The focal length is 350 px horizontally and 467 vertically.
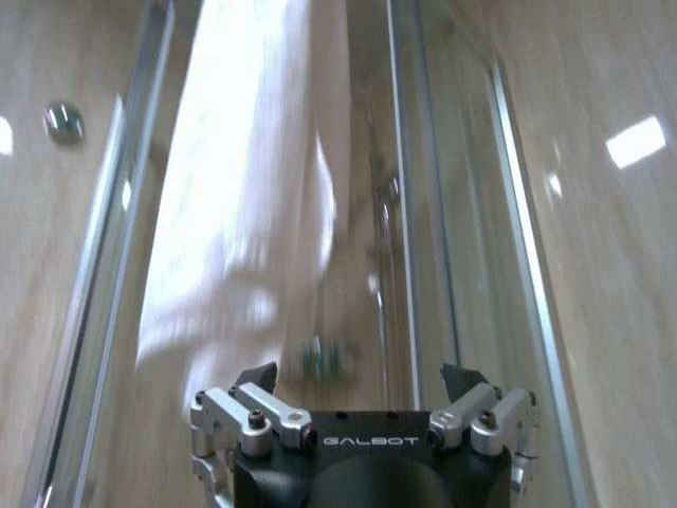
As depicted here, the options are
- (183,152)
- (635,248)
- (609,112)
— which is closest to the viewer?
(183,152)

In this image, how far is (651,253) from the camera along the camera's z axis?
68.8 cm

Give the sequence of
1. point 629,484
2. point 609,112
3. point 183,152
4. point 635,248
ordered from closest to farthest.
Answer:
point 183,152 < point 629,484 < point 635,248 < point 609,112

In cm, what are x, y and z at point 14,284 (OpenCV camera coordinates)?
(-73.0, 4.0, 75.9)

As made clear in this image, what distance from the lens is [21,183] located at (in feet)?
2.550

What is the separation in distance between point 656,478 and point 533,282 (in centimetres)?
32.9

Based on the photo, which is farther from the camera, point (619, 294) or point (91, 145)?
point (91, 145)

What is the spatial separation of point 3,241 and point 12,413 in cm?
28.3

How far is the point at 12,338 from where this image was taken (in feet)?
2.407

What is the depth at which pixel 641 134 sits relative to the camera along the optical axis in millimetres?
737

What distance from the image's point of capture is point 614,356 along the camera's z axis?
0.696 meters

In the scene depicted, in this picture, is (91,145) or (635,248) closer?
(635,248)

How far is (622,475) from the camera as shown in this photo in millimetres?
650

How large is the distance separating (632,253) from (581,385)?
0.752ft

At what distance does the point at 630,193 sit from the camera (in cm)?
72.9

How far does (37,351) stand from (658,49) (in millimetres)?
1442

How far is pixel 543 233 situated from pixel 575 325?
0.576 feet

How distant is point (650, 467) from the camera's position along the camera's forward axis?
63.0 centimetres

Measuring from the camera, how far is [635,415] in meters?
0.657

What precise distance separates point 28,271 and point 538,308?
1.151 m

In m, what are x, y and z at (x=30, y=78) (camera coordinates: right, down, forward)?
(-0.691, -0.299, 0.756)

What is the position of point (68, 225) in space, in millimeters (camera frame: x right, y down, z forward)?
(-662, -61, 822)

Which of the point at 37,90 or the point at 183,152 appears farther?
the point at 37,90
